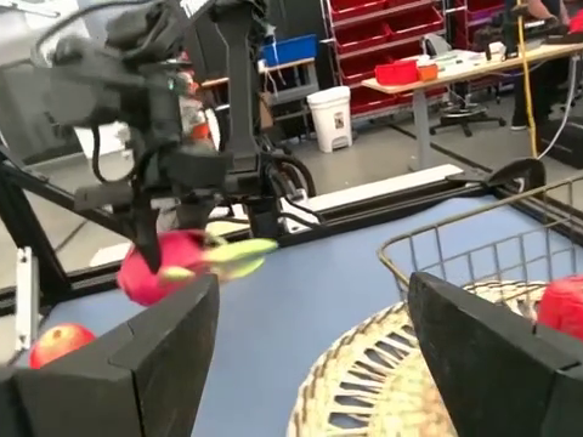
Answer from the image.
depth to the point at (518, 143)	299 centimeters
the point at (171, 301) / the point at (403, 159) distance	332 centimeters
camera depth of the point at (171, 301)	8 centimeters
the point at (509, 50) or the point at (403, 159) in front	the point at (509, 50)
the point at (373, 396) camera depth	33 centimeters
camera proximity the point at (137, 179) vs the point at (415, 155)	the point at (137, 179)
Euclidean the point at (518, 143)–the point at (373, 396)	320 centimeters
